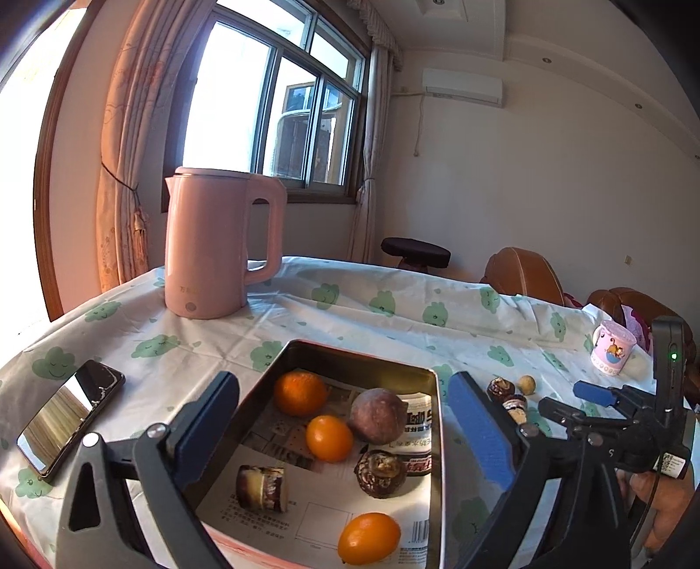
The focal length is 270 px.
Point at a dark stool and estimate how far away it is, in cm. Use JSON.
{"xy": [419, 255], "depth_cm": 203.7}
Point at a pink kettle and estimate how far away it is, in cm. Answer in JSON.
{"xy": [208, 275], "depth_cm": 34.2}
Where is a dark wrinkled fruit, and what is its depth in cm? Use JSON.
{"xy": [377, 413], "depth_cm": 19.3}
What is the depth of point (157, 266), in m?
0.888
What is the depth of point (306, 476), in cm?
16.7
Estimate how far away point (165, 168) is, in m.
0.781
